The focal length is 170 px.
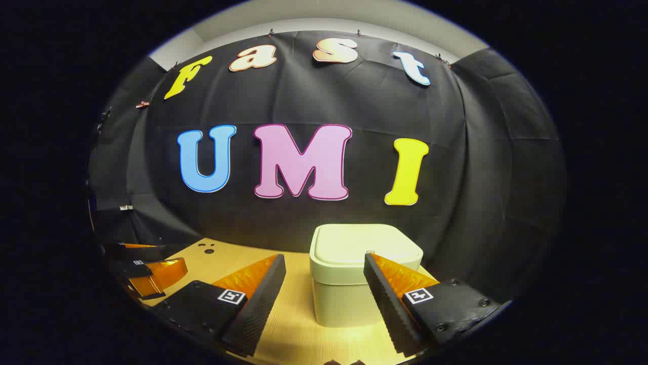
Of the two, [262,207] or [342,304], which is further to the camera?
[262,207]

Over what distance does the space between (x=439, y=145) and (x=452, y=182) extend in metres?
0.204

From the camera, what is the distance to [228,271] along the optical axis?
19.60 inches

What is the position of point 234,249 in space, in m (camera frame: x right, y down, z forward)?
(-0.455, 0.354, 0.687)

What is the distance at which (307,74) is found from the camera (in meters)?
0.480

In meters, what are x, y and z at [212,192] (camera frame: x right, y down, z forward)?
(-0.475, 0.019, 0.577)

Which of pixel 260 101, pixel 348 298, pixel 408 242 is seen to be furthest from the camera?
pixel 260 101

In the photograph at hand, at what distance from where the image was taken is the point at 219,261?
21.61 inches

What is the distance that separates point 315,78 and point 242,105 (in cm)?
30.0

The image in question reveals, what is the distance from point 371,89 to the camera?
1.627ft

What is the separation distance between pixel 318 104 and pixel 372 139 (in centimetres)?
24.2

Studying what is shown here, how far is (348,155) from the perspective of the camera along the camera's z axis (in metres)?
0.557

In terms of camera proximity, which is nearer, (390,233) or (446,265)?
(390,233)

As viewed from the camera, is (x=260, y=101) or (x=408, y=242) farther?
(x=260, y=101)

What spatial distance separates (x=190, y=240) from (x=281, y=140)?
0.840 meters

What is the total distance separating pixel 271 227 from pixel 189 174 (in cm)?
45.5

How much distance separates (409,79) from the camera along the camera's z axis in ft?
1.560

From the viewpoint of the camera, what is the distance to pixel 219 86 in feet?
1.440

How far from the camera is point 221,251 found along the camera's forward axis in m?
0.644

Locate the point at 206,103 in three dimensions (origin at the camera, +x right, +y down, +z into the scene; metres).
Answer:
(-0.485, -0.398, 0.451)

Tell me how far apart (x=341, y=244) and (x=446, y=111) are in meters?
0.761

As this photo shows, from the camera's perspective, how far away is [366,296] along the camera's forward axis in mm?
203

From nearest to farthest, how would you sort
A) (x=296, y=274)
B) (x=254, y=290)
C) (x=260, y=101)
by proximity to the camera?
(x=254, y=290) < (x=260, y=101) < (x=296, y=274)
